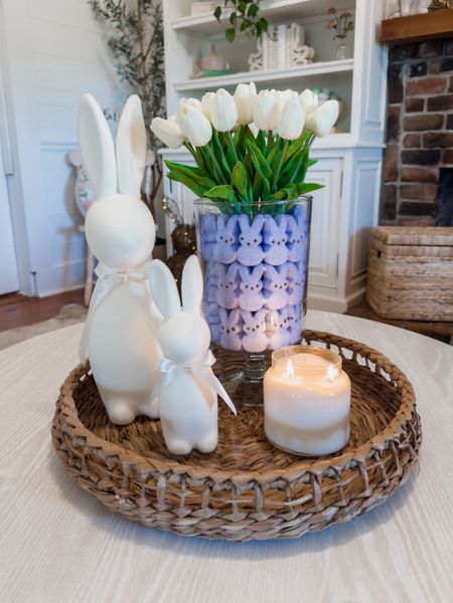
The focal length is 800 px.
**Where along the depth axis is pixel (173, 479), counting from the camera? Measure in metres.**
0.853 m.

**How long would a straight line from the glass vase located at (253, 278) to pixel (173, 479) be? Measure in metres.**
0.317 m.

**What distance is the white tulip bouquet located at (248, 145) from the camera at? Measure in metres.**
1.026 m.

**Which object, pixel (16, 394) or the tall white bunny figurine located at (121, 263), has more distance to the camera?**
Pixel (16, 394).

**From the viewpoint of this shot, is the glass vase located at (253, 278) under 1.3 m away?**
Yes.

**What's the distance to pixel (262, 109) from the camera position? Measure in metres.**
0.997 m.

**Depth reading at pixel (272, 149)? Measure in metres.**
1.042 m.

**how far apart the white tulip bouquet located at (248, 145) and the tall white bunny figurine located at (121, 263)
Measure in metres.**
0.224 m.

